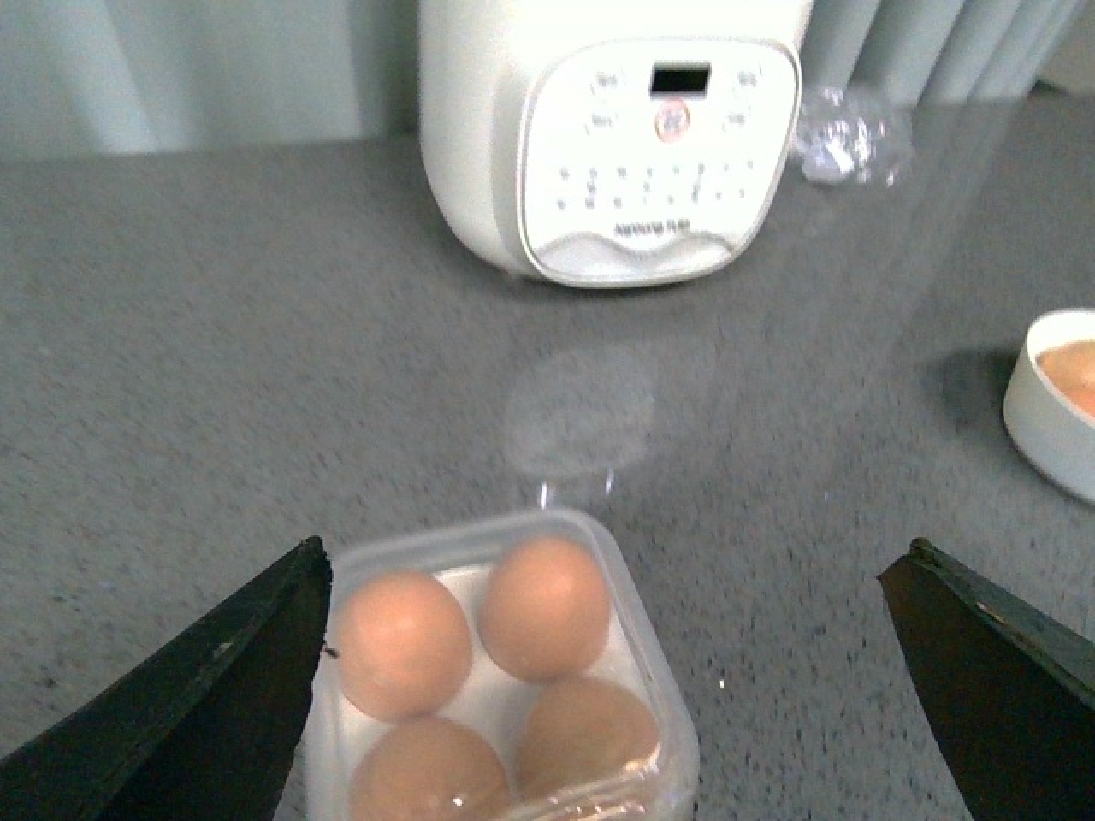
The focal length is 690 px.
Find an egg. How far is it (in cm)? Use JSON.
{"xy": [401, 631], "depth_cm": 18.8}
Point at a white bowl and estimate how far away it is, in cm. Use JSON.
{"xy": [1051, 428], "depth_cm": 32.3}
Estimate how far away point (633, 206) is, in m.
0.366
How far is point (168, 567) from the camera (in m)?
0.264
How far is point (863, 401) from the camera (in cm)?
37.4
